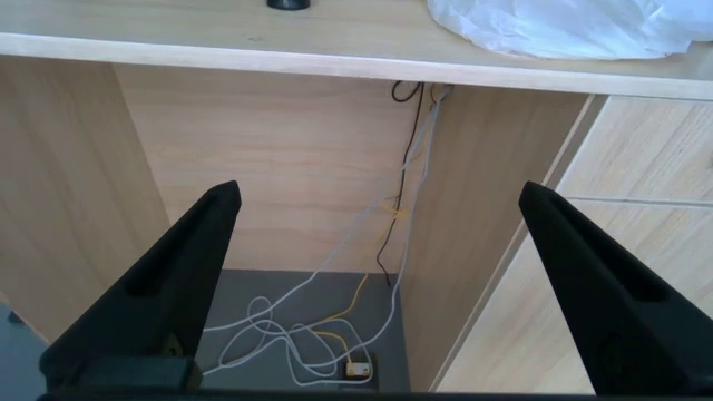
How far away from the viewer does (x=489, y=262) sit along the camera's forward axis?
607 mm

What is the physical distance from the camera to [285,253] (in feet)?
4.166

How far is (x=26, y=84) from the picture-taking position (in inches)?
23.46

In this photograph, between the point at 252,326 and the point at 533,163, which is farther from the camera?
the point at 252,326

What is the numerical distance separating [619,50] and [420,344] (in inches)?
33.21

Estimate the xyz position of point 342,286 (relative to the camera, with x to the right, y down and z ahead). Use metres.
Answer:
(-0.048, 0.290, 1.282)

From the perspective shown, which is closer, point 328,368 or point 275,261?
point 328,368

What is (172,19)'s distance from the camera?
1.190 feet

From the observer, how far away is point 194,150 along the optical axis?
976 millimetres

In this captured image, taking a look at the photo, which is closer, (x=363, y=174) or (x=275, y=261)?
(x=363, y=174)

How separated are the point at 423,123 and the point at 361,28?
56.4 cm

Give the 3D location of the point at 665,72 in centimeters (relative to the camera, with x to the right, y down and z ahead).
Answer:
(29.4, -12.3, 34.9)

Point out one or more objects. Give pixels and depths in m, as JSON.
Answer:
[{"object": "bag", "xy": [558, 28], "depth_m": 0.349}]

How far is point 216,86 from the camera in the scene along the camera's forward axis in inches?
33.94

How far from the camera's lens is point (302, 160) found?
1.012 meters

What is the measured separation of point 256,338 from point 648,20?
116.6 centimetres

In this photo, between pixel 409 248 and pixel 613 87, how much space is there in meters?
0.852

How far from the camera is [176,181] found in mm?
1040
